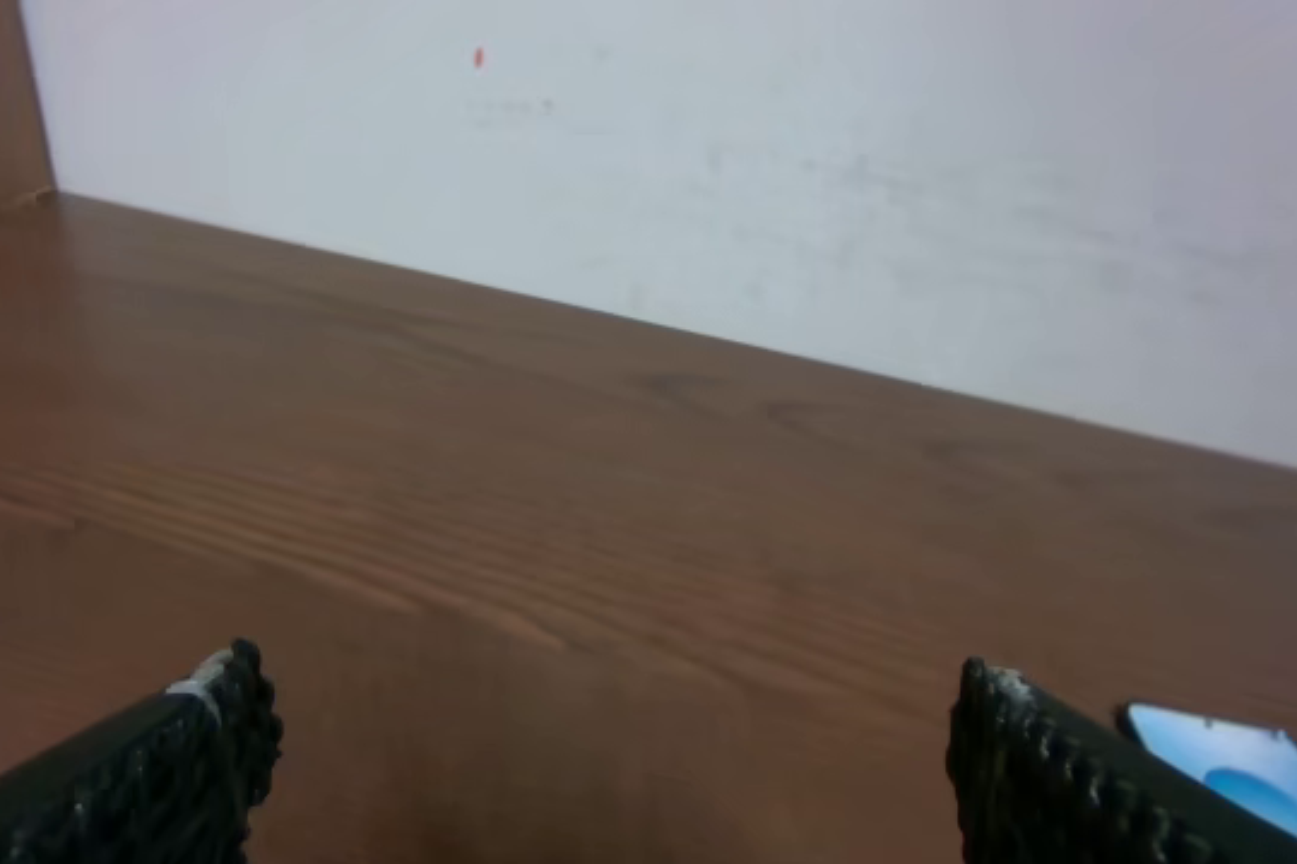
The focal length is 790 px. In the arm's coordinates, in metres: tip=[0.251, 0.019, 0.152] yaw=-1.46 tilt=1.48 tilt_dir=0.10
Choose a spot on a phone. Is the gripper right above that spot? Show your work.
Phone: pixel (1240, 759)
Going straight down, the gripper lands: below the picture
Offset right in the picture ≈ 0.286 m
Offset up in the picture ≈ 0.142 m
Picture right, in the arm's axes = (cos(yaw), sin(yaw)) = (cos(-1.46), sin(-1.46)) = (0.111, -0.994)
Picture up, in the arm's axes = (-sin(yaw), cos(yaw)) = (0.994, 0.111)
Move = offset right · picture right + offset up · picture up = 0.286 · (0.111, -0.994) + 0.142 · (0.994, 0.111) = (0.173, -0.269) m
New position = tip + move = (0.251, 0.019) + (0.173, -0.269) = (0.424, -0.250) m
Length of the move = √(0.173² + (-0.269)²) = 0.320 m
Lined up (within 0.02 m)? 0.320 ≥ 0.02, so no
